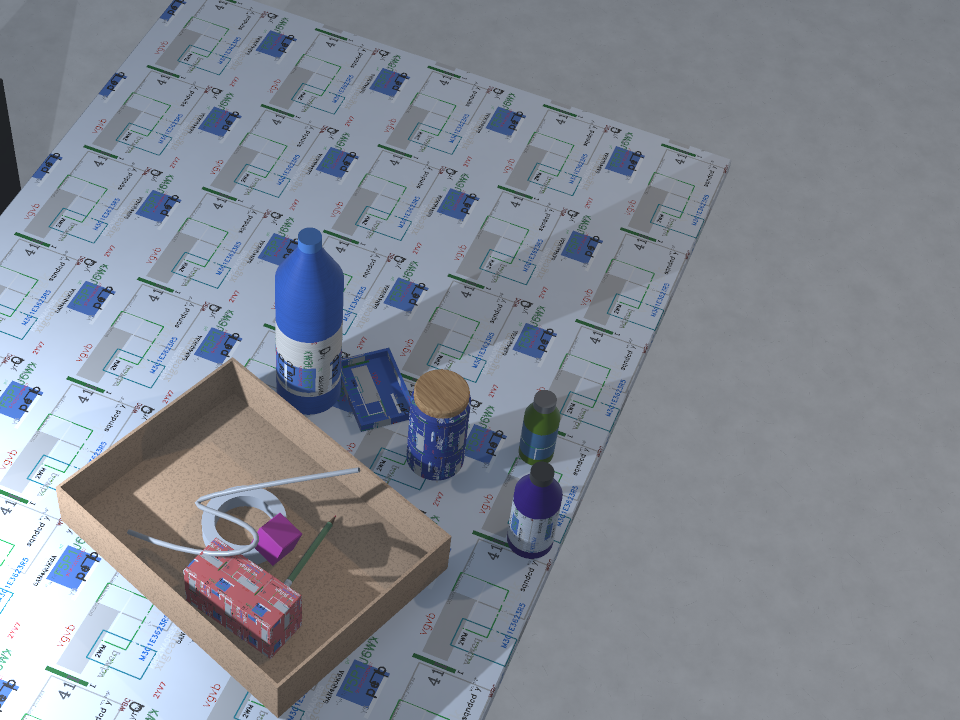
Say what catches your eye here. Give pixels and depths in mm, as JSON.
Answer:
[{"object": "box", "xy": [243, 598], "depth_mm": 2188}, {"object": "tray", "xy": [375, 389], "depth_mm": 2494}]

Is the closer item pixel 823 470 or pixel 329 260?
pixel 329 260

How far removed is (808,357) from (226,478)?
5.707ft

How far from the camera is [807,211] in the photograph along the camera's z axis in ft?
13.284

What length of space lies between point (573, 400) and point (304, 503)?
409 mm

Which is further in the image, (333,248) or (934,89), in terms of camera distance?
(934,89)

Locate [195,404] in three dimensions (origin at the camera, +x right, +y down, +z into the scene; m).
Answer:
(-0.378, 0.059, 2.408)

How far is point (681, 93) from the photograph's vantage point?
13.972 feet

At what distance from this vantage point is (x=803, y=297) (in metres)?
3.887

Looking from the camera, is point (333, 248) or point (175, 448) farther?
point (333, 248)

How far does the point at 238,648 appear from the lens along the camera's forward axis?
2.227 metres

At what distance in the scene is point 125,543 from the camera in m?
2.308

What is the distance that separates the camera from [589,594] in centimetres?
337.9

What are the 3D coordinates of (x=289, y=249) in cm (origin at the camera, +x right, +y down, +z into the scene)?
(-27.8, -16.2, 264.6)

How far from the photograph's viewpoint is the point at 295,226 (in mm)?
2676

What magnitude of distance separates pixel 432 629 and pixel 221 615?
263mm

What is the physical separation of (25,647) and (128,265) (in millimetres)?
628

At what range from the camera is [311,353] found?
2.359m
